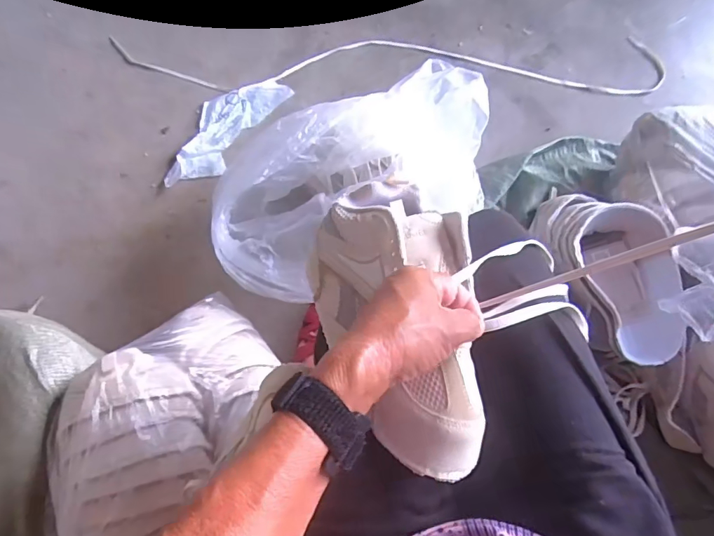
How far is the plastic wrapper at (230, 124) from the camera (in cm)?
93.0
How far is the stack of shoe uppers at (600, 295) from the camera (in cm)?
71.3
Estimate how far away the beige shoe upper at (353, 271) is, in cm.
35.5
